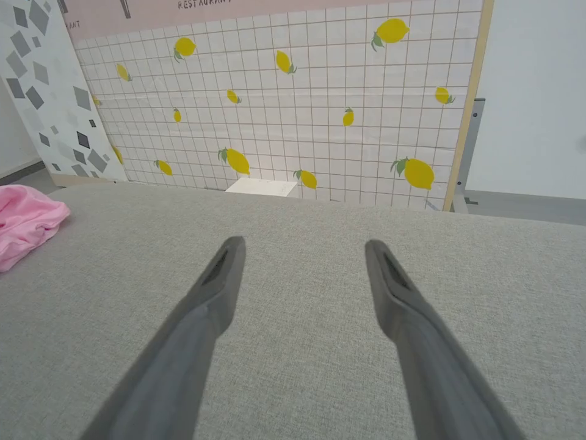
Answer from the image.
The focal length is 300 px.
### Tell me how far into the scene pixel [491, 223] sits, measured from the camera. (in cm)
approximately 37.0 centimetres

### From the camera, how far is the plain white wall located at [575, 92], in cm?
approximately 75.5 centimetres

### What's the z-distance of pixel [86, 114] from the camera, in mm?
approximately 1160 millimetres

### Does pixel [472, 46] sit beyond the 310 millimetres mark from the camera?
yes

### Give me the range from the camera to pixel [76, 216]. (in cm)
approximately 45.7 centimetres

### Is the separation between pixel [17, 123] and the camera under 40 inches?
no

